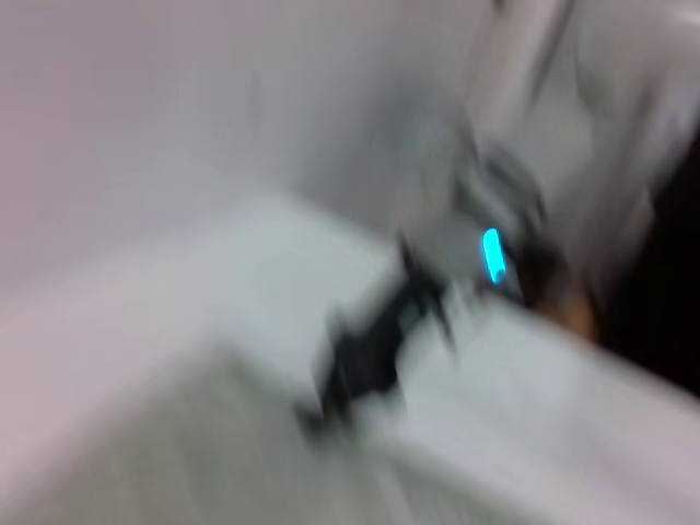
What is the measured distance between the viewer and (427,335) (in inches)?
27.40

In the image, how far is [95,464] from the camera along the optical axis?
1.265 ft

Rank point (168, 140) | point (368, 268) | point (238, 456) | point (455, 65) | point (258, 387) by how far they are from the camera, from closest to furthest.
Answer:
point (238, 456)
point (258, 387)
point (168, 140)
point (368, 268)
point (455, 65)

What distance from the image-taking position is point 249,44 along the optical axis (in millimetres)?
661

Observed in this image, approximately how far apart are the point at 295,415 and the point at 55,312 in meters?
0.199

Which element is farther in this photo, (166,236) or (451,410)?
(166,236)

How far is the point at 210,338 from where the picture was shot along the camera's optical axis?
544 millimetres

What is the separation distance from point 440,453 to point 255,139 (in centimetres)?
41.8

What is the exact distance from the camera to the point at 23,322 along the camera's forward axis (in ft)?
1.597

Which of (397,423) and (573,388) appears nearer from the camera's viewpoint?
(397,423)

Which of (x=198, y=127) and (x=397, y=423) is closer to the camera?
(x=397, y=423)

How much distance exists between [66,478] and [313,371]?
0.742 feet

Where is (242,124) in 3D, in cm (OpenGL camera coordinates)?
(-10.8, 15.2, -71.9)

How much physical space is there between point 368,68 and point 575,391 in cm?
53.1

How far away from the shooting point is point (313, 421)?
1.608ft

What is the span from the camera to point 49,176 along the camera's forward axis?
0.504 meters

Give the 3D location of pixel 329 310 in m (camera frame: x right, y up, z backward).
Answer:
(-0.013, -0.045, -0.672)

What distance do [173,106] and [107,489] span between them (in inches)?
13.81

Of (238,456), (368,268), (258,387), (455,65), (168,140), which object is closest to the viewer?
(238,456)

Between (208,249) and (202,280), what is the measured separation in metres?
0.074

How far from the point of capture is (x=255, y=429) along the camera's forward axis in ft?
1.511

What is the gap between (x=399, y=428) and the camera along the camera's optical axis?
52.2cm

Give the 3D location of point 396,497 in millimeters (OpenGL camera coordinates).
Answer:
(36, -154, -445)
